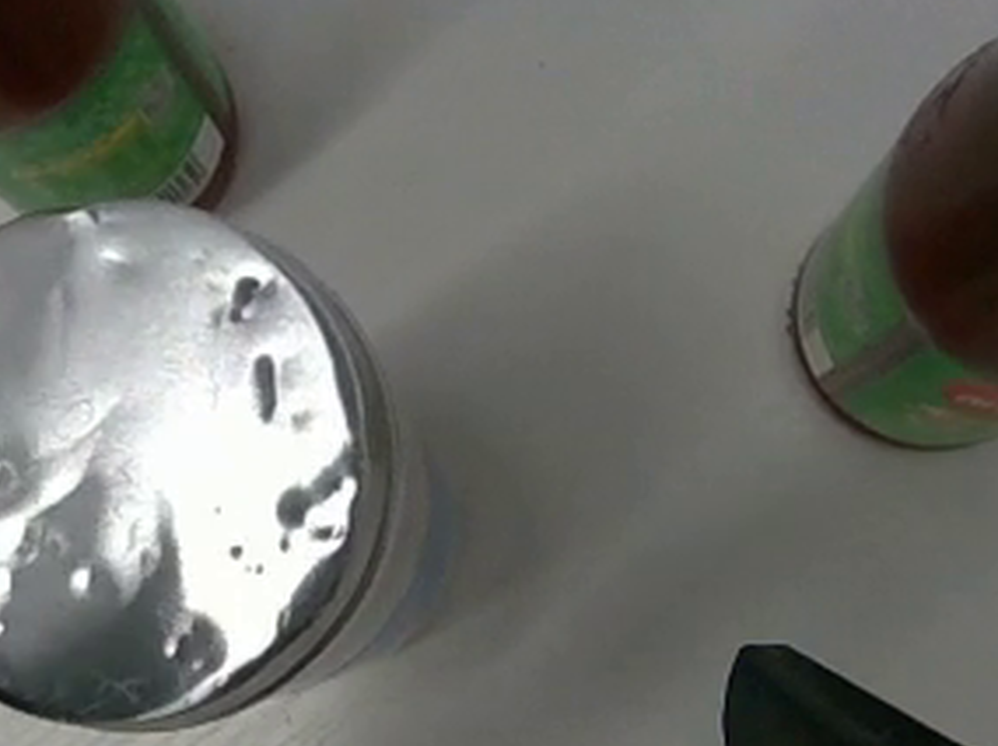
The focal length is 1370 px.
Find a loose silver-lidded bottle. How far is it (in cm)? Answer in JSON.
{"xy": [127, 467], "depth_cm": 14.3}
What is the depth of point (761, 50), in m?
0.286
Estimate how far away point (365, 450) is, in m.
0.146
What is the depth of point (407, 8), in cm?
29.4
